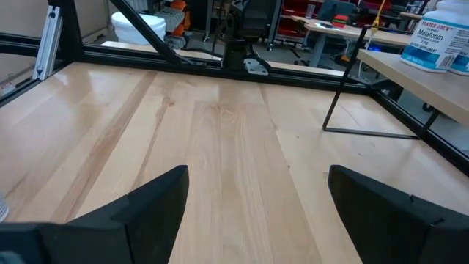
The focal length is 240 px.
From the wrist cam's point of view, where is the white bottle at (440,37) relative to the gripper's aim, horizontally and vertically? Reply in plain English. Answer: That's 22.9 cm right and 6.4 cm up.
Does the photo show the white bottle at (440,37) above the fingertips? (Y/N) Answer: Y.
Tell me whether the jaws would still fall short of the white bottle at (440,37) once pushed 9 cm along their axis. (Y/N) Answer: Y
